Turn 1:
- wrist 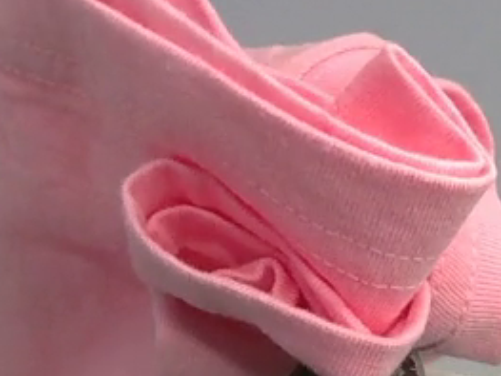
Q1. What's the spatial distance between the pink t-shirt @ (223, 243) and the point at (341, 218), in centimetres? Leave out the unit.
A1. 2.2

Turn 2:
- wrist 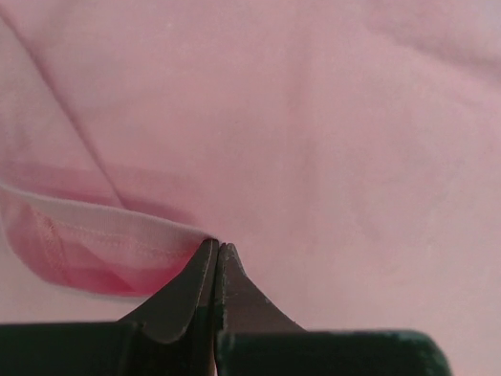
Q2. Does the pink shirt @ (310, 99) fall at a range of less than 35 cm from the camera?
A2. Yep.

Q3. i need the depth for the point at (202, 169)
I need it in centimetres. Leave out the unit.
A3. 18.1

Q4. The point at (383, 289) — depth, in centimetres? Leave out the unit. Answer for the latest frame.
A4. 23.5

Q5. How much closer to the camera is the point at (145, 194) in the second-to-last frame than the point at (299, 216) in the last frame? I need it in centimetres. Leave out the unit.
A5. 8.2

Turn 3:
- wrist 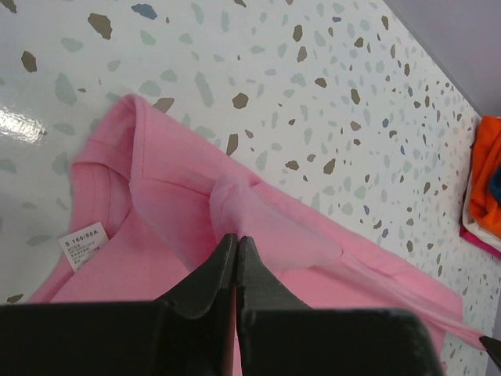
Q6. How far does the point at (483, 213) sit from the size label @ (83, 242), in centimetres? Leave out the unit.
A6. 60.2

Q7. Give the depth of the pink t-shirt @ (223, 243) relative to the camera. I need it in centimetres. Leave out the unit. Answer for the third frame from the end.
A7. 12.1

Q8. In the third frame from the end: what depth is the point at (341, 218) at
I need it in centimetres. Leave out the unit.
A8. 10.9

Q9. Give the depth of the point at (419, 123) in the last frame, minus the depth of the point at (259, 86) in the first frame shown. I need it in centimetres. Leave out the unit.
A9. 36.7

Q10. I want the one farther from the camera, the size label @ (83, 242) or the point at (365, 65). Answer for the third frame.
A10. point at (365, 65)

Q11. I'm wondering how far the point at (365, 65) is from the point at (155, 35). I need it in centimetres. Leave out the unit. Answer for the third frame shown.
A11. 27.5

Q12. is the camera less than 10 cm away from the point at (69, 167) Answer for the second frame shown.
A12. Nope.

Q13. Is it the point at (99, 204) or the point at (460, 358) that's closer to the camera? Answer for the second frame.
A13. point at (99, 204)

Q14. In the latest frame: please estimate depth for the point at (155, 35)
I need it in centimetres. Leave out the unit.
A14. 25.5

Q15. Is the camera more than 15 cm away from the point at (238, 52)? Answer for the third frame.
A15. Yep.

